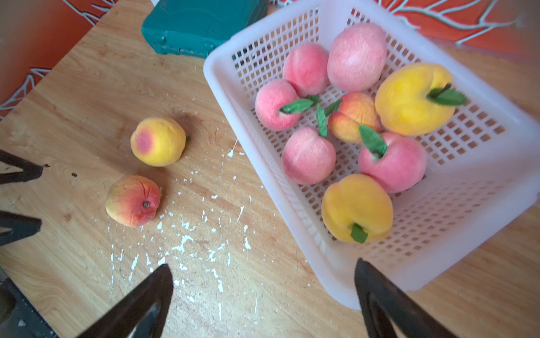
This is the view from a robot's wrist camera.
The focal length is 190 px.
Q1. If a box is put right beside the yellow-orange peach seen at x=132, y=203 on its right-hand side in the picture, is it horizontally closer to the pink peach seen at x=308, y=155 than the yellow-orange peach seen at x=132, y=203 is?
A1. Yes

Q2. If the pink peach seen at x=308, y=155 were pushed sideways until it fit snugly against the yellow-orange peach seen at x=132, y=203, which way would it travel in the photo, right or left?
A2. Left

